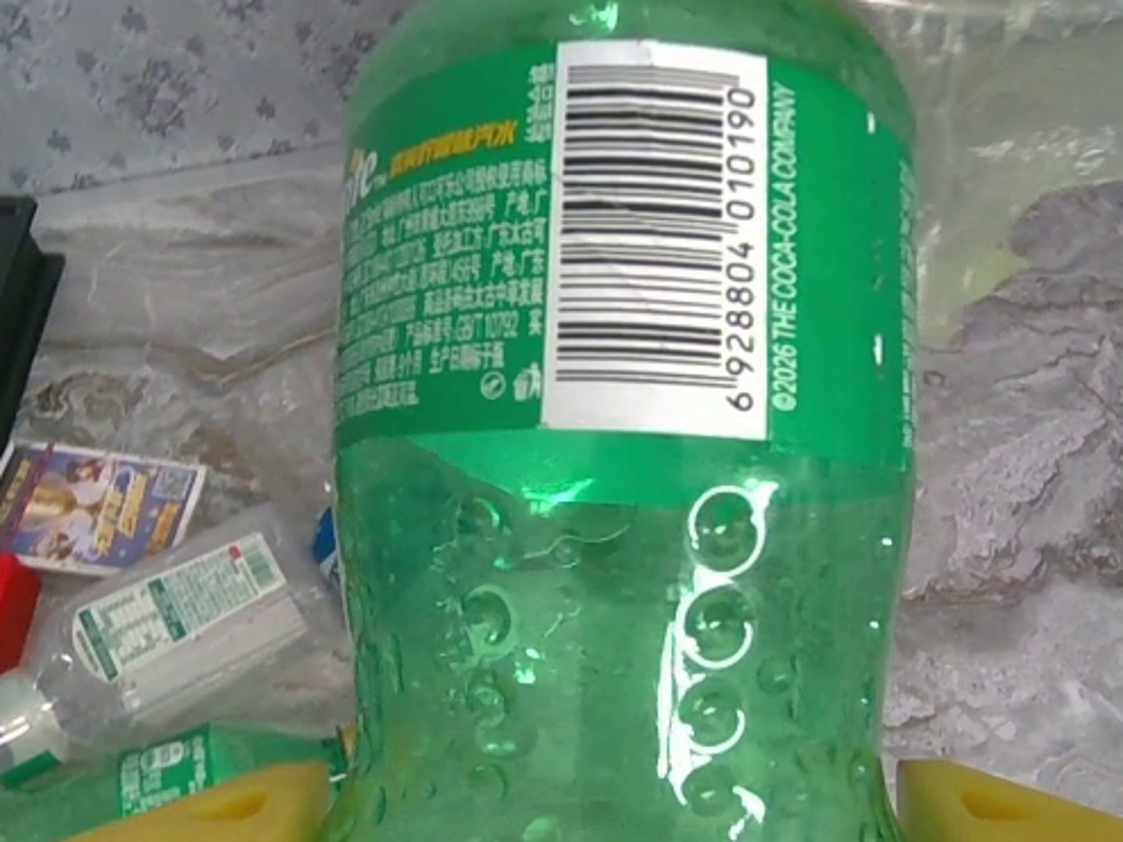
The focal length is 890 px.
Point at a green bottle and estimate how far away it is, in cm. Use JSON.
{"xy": [627, 323], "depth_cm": 7.1}
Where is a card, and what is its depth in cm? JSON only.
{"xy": [69, 507], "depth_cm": 38.9}
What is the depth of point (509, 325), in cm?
7.2
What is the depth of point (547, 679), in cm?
7.1
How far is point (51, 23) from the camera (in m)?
0.450
